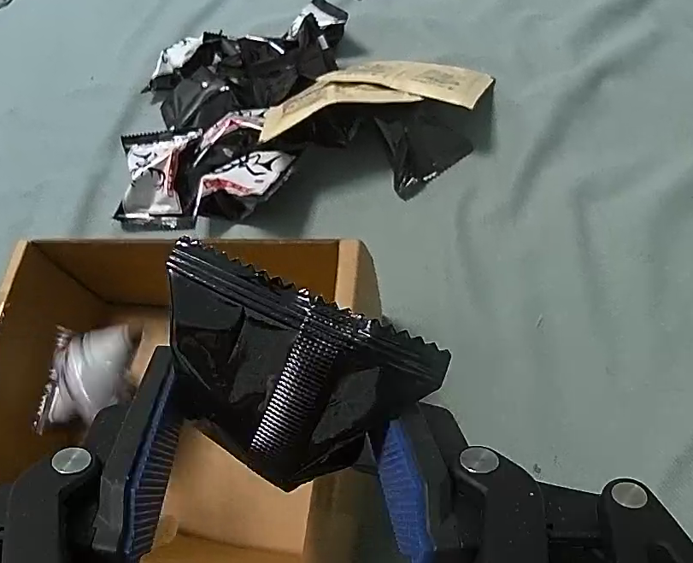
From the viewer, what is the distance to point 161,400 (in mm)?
96

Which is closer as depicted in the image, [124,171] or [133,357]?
[133,357]

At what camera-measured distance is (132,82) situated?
1.310 ft

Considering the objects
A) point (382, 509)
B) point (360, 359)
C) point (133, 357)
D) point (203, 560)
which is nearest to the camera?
point (360, 359)

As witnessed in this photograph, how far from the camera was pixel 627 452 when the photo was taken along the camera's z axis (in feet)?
0.670

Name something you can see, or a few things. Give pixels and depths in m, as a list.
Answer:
- black packet (275, 367): 0.104 m

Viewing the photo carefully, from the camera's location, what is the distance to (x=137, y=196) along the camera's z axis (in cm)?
31.5

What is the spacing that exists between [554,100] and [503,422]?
0.649 ft

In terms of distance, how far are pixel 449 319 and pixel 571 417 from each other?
0.076 meters

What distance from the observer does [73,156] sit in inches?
14.55

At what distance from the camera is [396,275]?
271mm

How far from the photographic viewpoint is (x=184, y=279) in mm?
105

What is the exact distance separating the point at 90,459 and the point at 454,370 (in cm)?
19.1

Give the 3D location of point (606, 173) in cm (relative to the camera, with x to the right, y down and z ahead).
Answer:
(14.9, -5.7, 26.9)

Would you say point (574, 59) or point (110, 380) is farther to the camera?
point (574, 59)

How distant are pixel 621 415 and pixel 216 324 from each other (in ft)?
0.637

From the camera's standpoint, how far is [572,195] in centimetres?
26.8

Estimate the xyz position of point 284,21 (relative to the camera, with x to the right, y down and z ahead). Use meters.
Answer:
(-0.047, -0.213, 0.395)
